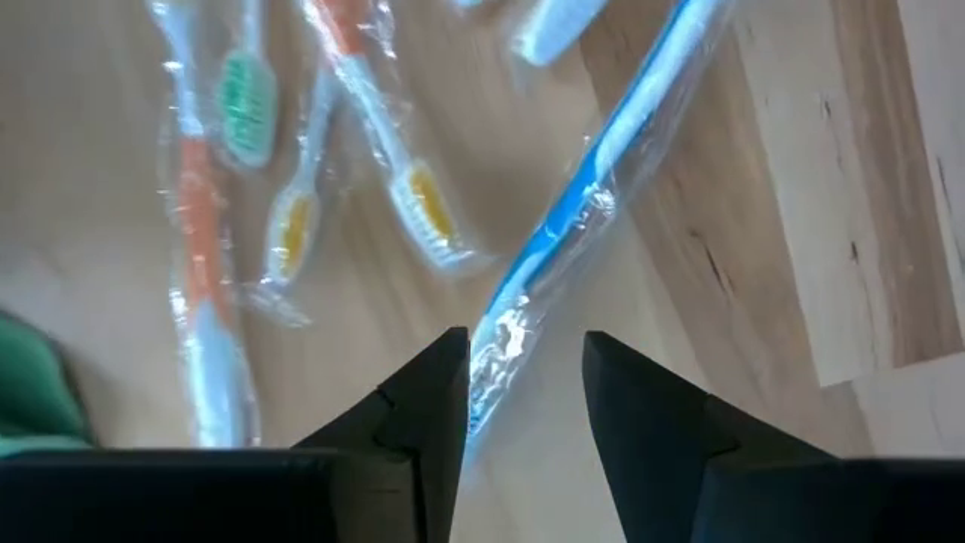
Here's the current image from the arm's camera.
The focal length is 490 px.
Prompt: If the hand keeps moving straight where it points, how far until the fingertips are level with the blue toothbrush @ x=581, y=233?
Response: Close to 0.050 meters.

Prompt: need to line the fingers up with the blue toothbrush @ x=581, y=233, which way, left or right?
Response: right

